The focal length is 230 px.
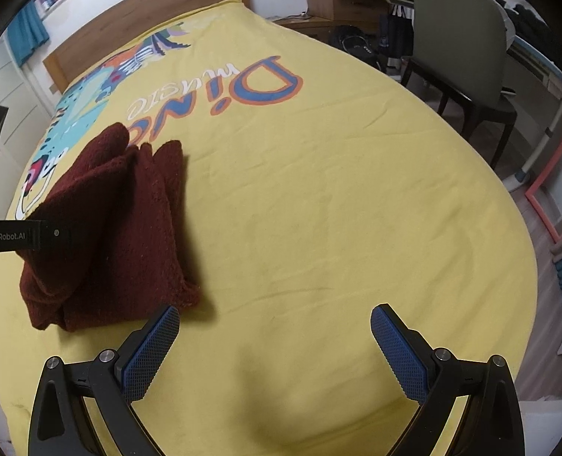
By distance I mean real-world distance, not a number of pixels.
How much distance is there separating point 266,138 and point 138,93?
49.0 cm

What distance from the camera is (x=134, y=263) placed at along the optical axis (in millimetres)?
187

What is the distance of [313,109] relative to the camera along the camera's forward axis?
0.947 ft

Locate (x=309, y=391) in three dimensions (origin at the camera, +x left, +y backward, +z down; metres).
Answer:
(-0.023, -0.145, 0.126)

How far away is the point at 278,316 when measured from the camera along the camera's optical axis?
0.17 metres

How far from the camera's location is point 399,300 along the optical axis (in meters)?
0.17

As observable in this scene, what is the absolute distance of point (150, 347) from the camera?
0.236ft

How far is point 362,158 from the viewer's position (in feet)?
0.78

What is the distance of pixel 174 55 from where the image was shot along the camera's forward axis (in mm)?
612

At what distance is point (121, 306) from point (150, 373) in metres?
0.15

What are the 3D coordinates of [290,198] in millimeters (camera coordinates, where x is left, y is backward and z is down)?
(-9, -222, -29)

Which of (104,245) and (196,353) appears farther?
(104,245)

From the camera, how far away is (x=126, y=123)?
366 millimetres

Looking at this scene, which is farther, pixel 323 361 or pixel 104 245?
pixel 104 245

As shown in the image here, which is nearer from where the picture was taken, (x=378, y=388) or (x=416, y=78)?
(x=378, y=388)

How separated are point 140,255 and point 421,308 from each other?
0.26 meters

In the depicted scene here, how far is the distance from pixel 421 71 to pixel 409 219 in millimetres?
851
